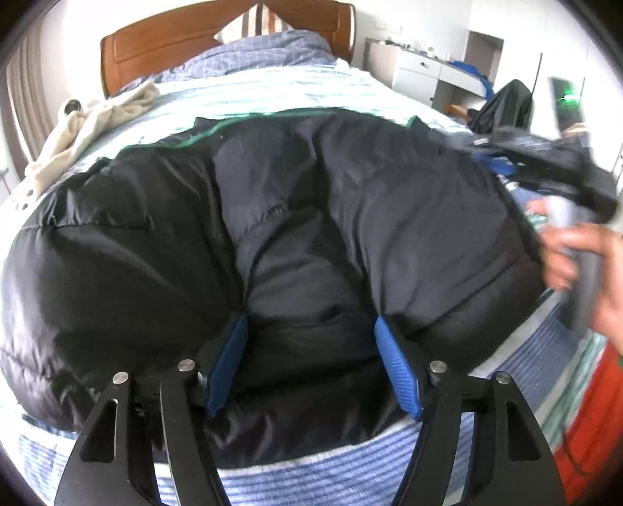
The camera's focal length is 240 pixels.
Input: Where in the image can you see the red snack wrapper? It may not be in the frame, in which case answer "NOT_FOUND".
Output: NOT_FOUND
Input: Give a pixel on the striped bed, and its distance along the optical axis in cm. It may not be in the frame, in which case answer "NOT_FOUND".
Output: (295, 90), 57.2 centimetres
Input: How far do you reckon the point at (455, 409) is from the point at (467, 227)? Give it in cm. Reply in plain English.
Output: The Euclidean distance from the point at (455, 409) to the point at (467, 227) measures 10.5 centimetres.
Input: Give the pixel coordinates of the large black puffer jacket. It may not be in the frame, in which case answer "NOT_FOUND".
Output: (295, 218)
